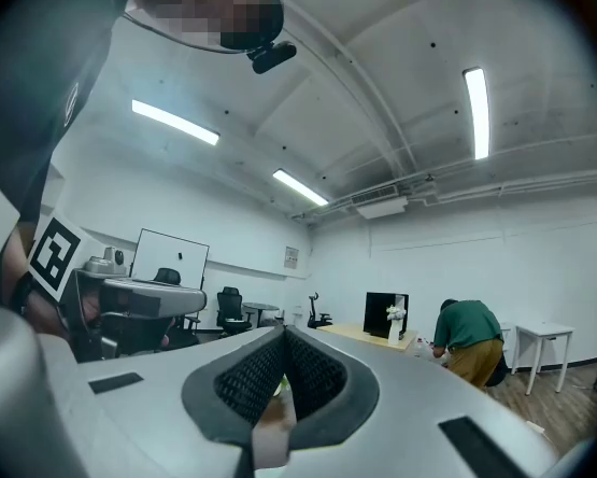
Taking depth into account, the surface at column 389, row 156 and the surface at column 231, row 158 are 299 cm apart.
A string stretched from the surface at column 359, row 314 to the surface at column 274, row 223 would measure 309 cm.
Relative to the camera, the surface at column 311, row 206 sits at a depth of 428 cm.
The camera depth at the surface at column 359, row 314 is 337 cm.
